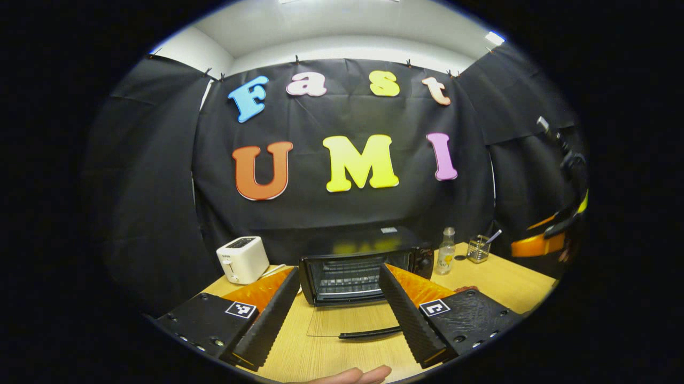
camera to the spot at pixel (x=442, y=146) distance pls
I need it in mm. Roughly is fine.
785 mm

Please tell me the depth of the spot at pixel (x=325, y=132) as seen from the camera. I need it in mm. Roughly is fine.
779 mm

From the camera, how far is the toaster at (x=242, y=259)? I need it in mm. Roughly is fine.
454 mm

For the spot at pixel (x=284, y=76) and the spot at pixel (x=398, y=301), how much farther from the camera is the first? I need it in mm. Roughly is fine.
662 mm

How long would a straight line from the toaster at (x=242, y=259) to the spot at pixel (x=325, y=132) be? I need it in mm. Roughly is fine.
716 mm

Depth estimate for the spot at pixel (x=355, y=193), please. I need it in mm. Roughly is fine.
760 mm

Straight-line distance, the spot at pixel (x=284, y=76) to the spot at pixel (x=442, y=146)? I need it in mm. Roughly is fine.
1042 mm

